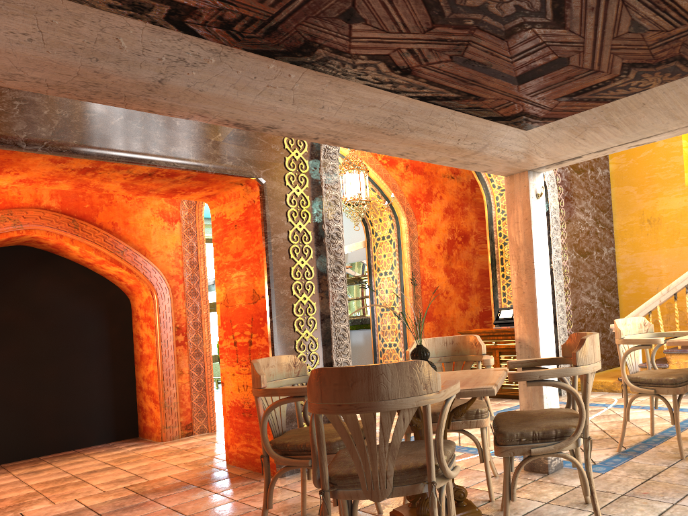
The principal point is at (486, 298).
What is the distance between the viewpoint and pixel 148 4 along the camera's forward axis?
6.67 feet

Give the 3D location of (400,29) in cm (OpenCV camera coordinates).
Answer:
(-36, -111, 237)

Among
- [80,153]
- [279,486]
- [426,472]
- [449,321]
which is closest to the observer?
[426,472]

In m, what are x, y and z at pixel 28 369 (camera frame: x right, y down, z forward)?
(-5.57, 0.87, 7.05)

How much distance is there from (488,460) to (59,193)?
6.16 m

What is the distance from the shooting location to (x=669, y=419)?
6218mm

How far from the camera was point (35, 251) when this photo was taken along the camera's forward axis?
23.5ft

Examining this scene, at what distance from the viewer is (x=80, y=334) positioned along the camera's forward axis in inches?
294

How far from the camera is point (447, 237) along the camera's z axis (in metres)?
11.5

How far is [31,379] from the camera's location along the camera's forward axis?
23.2 feet

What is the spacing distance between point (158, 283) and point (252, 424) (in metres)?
3.14

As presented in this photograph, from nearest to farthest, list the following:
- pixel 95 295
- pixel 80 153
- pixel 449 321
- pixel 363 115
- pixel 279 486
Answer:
pixel 363 115 < pixel 80 153 < pixel 279 486 < pixel 95 295 < pixel 449 321

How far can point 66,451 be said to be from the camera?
23.9ft

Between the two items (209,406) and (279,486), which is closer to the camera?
(279,486)

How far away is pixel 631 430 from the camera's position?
19.3ft

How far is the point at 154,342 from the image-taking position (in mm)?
7405

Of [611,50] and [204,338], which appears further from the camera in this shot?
[204,338]

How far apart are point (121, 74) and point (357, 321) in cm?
1032

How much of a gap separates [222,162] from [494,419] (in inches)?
131

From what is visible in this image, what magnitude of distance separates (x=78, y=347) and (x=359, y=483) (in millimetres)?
6678

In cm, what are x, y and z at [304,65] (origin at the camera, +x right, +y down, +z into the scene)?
(-83, -107, 262)

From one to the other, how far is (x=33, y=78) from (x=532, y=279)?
332 centimetres

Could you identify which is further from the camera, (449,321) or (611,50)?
(449,321)
